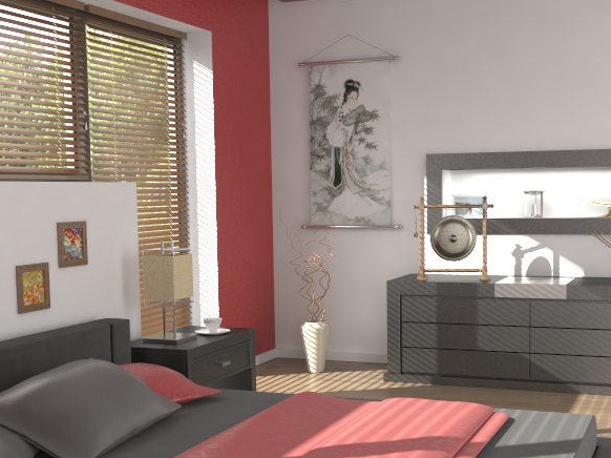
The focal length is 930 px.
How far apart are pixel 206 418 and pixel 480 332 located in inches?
91.6

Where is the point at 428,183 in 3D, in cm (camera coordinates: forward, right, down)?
(595, 79, -29)

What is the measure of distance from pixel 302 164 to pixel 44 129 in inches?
83.4

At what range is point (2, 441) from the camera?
2793 mm

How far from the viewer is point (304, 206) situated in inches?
249

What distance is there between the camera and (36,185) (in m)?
4.02

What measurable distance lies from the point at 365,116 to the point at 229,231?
118 cm

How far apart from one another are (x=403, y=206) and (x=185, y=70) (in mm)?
1618

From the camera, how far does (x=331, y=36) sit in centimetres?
619

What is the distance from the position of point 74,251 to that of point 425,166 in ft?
8.38

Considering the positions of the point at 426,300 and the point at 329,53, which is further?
the point at 329,53

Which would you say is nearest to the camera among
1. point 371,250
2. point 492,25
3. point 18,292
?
point 18,292

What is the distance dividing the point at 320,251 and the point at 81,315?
2.30 m

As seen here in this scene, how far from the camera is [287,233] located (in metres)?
5.98

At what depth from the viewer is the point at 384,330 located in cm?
613

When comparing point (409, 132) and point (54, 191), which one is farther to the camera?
point (409, 132)

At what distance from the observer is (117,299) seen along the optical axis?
456 centimetres

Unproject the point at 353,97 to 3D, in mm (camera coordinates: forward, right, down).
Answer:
(6131, 314, -860)

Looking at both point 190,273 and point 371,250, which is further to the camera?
point 371,250

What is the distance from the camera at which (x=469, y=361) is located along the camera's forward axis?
210 inches

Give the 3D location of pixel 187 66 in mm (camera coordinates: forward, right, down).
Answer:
(5717, -712, -978)

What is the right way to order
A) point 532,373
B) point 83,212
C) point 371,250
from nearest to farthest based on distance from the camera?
1. point 83,212
2. point 532,373
3. point 371,250

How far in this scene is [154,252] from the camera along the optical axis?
17.7ft
